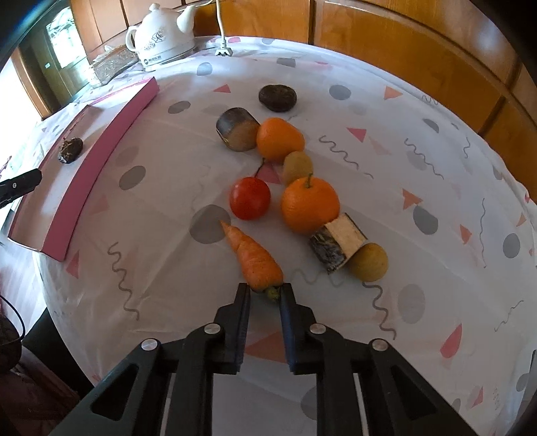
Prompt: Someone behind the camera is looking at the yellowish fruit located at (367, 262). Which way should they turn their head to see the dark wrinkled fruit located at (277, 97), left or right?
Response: left

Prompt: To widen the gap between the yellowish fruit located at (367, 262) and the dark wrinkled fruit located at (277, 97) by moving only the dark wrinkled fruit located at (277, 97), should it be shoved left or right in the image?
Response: left

